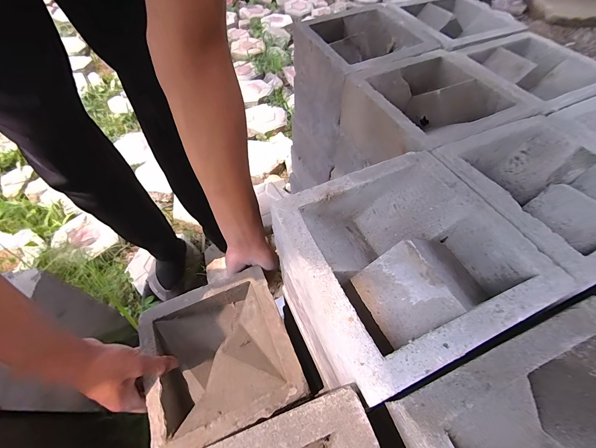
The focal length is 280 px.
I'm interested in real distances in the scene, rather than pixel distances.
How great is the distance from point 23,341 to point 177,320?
0.18 m

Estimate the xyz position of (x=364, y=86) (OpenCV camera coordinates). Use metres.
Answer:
(0.101, -0.206, 0.427)

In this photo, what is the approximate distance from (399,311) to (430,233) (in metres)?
0.10

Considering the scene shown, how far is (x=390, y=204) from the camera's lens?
0.34m

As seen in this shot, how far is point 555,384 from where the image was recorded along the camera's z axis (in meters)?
0.24

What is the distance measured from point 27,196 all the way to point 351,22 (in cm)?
119.7

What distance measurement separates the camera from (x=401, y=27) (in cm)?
54.9

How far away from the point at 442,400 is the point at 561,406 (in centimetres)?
11.2

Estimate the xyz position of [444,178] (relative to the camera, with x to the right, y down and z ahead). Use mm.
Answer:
(162, -50, 313)

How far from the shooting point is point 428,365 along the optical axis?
203 mm

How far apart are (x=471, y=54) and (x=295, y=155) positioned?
0.44 m

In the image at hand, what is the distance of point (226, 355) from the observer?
0.41 m

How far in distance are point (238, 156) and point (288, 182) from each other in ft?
2.43

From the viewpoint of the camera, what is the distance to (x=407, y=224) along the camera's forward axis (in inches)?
12.64

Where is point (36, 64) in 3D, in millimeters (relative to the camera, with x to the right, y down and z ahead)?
(-337, -205, 367)

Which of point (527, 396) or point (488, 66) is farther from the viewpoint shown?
point (488, 66)

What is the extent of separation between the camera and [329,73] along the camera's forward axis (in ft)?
1.64

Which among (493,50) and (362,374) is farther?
(493,50)

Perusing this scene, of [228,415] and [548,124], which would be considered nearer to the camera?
[228,415]

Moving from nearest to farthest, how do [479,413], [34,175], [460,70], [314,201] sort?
[479,413] < [314,201] < [460,70] < [34,175]

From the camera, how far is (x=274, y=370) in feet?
1.39

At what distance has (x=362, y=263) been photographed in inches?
11.51

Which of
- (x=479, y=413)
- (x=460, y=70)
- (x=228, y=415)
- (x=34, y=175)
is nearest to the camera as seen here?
(x=479, y=413)
